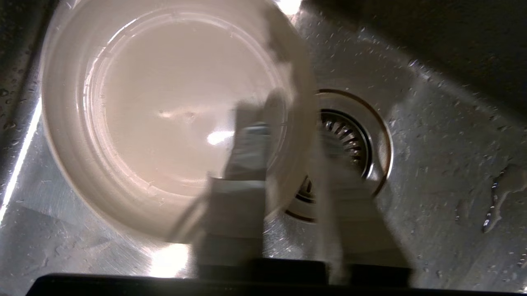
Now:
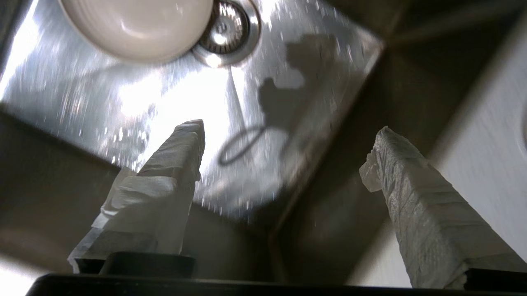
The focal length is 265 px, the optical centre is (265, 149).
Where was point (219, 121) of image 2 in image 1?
out of view
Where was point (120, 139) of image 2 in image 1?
out of view
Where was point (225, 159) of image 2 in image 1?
out of view
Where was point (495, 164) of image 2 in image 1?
out of view
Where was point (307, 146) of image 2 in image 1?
out of view
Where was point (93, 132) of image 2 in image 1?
out of view
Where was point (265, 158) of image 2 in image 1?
out of view
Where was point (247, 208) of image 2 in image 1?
out of view
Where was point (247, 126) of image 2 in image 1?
out of view
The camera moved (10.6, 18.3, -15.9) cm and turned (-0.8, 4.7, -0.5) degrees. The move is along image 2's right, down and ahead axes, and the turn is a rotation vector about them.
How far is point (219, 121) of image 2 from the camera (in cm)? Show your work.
Same point in image 1: out of view, so can't triangulate
Depth by eye ≈ 40.9 cm
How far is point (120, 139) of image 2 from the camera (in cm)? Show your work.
Same point in image 1: out of view, so can't triangulate
Depth by eye ≈ 39.9 cm
